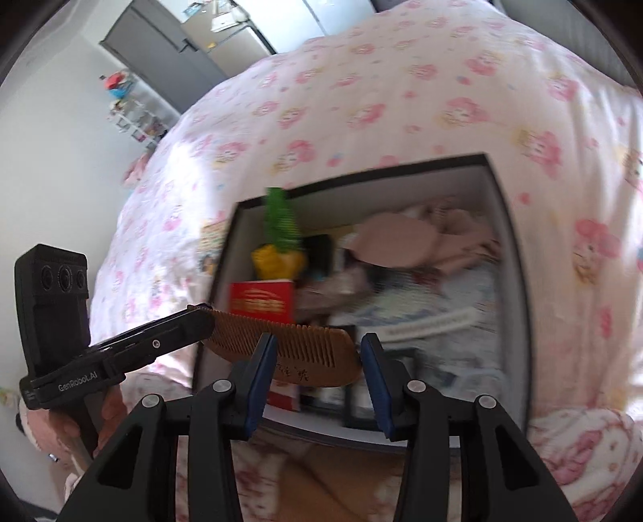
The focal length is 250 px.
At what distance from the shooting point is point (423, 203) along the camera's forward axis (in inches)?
9.78

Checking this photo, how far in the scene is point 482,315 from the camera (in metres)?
0.18

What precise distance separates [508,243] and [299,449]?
0.31 m

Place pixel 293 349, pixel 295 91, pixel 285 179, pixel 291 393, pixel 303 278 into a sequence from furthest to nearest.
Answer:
pixel 295 91 → pixel 285 179 → pixel 303 278 → pixel 291 393 → pixel 293 349

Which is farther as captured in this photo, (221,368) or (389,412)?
(221,368)

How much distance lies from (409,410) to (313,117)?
55.5 centimetres

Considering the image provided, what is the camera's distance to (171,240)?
53.5cm

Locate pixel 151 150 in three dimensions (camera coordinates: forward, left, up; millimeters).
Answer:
(1756, 1595, 1192)

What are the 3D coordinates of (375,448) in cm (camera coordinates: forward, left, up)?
(13.1, -3.8, -11.5)

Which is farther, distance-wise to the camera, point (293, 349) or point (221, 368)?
point (221, 368)

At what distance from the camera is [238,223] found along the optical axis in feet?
1.01

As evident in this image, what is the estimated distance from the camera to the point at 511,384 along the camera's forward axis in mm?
137

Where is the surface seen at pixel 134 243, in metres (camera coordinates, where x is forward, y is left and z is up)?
(0.666, 0.620, 0.105)

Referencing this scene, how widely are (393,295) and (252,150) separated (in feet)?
1.52

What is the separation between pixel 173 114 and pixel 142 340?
2921mm

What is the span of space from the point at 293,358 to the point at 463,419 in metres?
0.10

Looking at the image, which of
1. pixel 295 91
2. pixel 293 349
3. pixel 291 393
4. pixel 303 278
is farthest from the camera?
pixel 295 91

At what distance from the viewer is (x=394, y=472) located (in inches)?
6.54

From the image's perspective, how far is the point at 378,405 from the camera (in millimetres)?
78

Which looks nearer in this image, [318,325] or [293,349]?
[293,349]

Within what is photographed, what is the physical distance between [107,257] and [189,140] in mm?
645

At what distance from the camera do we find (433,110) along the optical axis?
0.32m

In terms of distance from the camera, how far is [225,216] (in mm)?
448
